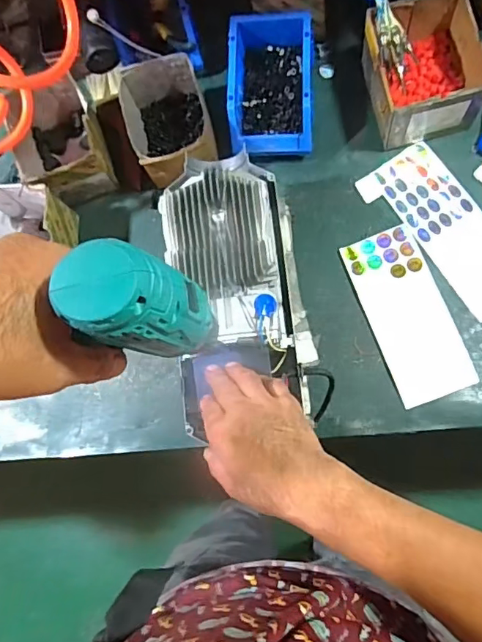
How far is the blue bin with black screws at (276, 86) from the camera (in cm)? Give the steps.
Edges: (271, 13), (271, 158)
Real size ≈ 20.6 cm
Size in pixels = 158 - 13 = 145 px
Focal length ≈ 510 px
Depth = focal length * real size / size in pixels = 510 * 20.6 / 145 = 72.5 cm
